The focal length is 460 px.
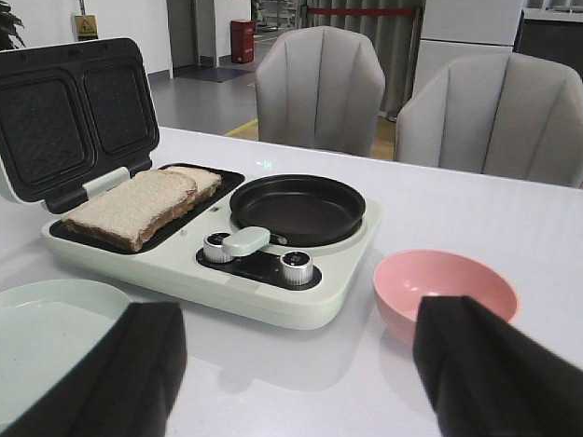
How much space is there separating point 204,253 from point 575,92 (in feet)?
3.51

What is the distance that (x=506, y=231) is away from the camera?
666 mm

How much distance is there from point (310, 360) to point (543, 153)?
1.00 meters

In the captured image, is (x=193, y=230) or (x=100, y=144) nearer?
(x=193, y=230)

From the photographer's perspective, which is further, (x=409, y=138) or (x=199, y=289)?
(x=409, y=138)

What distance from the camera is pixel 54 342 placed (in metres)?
0.44

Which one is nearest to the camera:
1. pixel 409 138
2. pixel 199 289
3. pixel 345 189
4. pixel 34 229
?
pixel 199 289

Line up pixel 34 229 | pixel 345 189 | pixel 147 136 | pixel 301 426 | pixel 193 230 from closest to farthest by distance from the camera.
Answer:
pixel 301 426
pixel 193 230
pixel 345 189
pixel 34 229
pixel 147 136

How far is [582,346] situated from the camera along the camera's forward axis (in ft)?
1.50

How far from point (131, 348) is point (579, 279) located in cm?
60.9

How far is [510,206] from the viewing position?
741mm

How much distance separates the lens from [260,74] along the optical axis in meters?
1.71

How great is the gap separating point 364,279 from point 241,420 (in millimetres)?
230

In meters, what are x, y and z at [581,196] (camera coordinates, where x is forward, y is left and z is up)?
(0.787, -0.492, 0.038)

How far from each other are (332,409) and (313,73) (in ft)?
5.19

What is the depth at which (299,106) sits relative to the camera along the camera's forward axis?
181.3 centimetres

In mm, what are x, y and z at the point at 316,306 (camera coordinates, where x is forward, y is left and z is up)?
(413, -23, -78)

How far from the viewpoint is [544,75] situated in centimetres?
117.3

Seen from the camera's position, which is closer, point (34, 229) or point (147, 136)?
point (34, 229)

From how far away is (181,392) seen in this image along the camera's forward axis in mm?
394

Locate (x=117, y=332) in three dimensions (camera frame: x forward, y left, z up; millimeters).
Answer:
(91, 34, -22)

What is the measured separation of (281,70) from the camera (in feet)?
5.74

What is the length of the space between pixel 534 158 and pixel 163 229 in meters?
1.03
